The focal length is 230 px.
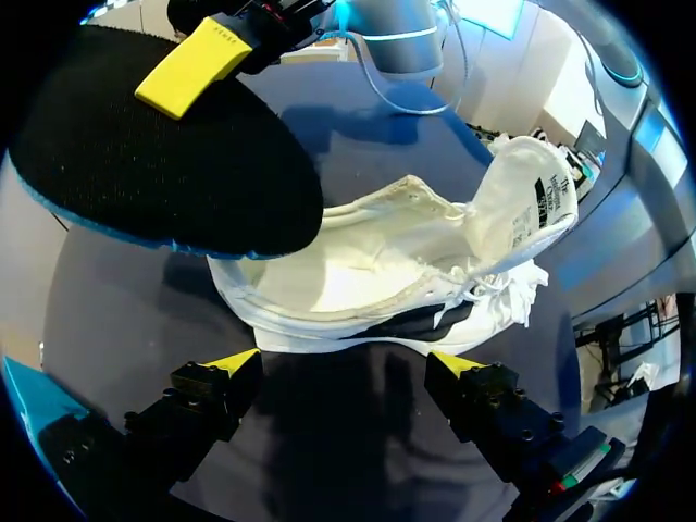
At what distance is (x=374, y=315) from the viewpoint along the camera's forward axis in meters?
0.116

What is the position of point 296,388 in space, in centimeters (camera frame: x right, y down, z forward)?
(-4.2, 10.3, 17.2)

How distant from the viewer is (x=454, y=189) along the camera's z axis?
0.972 ft

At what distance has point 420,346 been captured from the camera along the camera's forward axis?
0.592 ft

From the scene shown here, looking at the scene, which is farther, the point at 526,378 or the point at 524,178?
the point at 526,378

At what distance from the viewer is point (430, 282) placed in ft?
0.328

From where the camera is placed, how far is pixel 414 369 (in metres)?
0.186

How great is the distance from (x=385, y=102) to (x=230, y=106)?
49.6 centimetres

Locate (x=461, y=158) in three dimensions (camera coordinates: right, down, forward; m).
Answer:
(0.207, -0.193, 0.341)

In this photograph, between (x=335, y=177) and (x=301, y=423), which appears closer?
(x=301, y=423)

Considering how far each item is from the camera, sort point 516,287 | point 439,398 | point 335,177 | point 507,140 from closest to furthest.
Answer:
point 439,398, point 516,287, point 335,177, point 507,140

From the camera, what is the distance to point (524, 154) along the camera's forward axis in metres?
0.082

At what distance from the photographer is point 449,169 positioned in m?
0.320

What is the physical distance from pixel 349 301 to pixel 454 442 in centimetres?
17.2

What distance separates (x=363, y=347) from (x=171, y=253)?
0.243 meters

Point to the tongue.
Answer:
(538,196)

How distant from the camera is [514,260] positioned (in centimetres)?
7.9

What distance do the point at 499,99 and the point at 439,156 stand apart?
236.2cm
